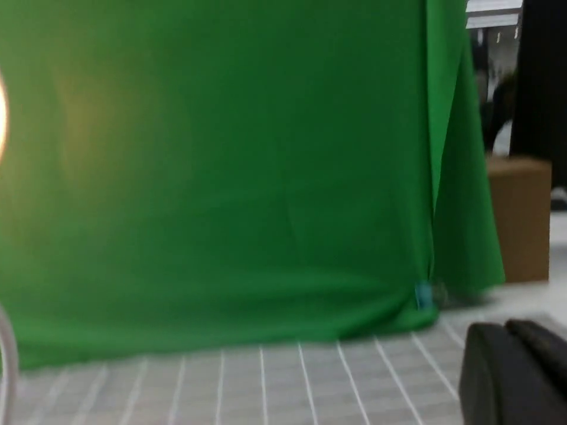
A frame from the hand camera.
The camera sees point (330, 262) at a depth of 677 mm.
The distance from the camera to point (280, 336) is 680 mm.
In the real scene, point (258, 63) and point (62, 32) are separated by 214 mm, point to point.
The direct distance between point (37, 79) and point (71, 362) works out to 340 mm.
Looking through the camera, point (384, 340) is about 662 mm away.
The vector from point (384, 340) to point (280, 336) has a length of 130 mm.
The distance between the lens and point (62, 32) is 603 mm.
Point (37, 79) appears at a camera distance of 616 mm.
